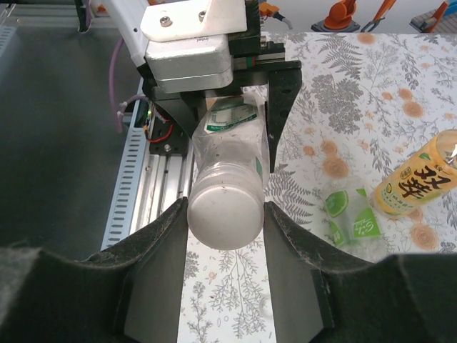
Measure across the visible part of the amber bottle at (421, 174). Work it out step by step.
Physical size ≈ 5.9 cm
Opposite edges: (408, 159), (439, 195)
Size in the image = sqrt((439 - 408)^2 + (195 - 159)^2) = 48 px
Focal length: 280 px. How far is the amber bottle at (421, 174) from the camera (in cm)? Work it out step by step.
Depth = focal length * physical size / size in the image = 280 * 5.9 / 48 = 34.4 cm
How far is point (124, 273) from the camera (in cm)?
5.8
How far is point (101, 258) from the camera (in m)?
0.073
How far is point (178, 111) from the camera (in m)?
0.233
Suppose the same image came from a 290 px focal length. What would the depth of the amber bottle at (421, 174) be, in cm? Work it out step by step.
Depth = focal length * physical size / size in the image = 290 * 5.9 / 48 = 35.6 cm
